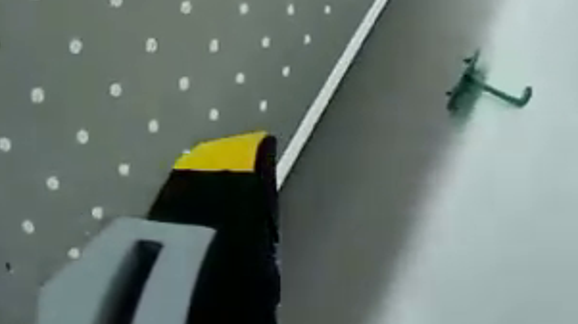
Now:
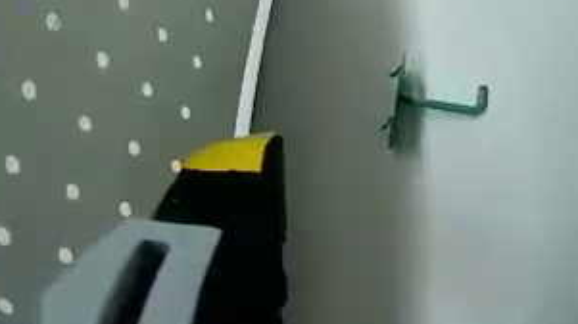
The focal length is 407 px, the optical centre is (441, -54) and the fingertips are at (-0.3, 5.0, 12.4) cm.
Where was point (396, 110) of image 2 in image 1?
[460, 84]
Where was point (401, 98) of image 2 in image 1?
[466, 77]
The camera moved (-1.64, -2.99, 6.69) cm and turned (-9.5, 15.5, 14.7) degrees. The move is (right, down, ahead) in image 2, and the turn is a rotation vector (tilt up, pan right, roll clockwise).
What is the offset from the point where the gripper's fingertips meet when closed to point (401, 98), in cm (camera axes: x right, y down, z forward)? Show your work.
In image 1: (466, 77)
Lens distortion: small
Corrected for the turn = (466, 77) rotated by (9.5, -15.5, -14.7) degrees = (380, 11)
Disparity in y = 11 - 98 = -87 px
Pixels from centre = 11 - (-54) = 65 px
Depth = (focal length * move down - pixels from centre * move ahead) / disparity = (407 * (-2.99) - 65 * 6.69) / (-87) = (-1216.93 - 434.85) / (-87) = -1651.78 / (-87) = 19.0 cm
Right of the camera ≈ -2.0 cm
Down from the camera ≈ 7.5 cm
From the fingertips = (right, down, depth) - fingertips = (-2.0, 7.5, 19.0) - (-0.3, 5.0, 12.4) = (-1.7, 2.5, 6.6) cm
Between the fingers? no
